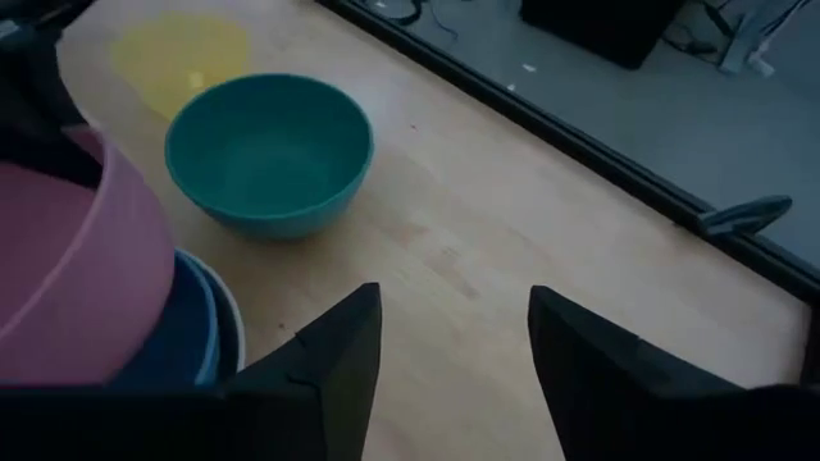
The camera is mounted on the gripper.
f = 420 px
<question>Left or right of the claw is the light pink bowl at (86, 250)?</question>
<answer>left</answer>
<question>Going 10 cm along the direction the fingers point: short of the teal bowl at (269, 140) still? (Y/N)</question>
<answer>Y</answer>
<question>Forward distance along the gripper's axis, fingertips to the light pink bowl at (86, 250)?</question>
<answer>approximately 4.3 cm</answer>
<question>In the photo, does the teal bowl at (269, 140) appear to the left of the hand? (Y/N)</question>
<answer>Y</answer>
